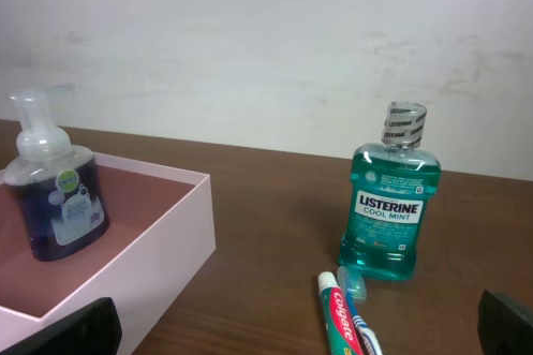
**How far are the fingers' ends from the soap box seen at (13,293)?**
34.6 cm

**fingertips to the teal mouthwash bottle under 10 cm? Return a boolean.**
False

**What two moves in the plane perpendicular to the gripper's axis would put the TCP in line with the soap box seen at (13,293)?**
Left by 25.5 cm and down by 15.1 cm

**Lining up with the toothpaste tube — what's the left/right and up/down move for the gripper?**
Right by 4.5 cm and down by 14.9 cm

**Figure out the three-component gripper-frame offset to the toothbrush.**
Right by 6.4 cm, down by 15.1 cm and forward by 13.5 cm

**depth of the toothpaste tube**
26.6 cm

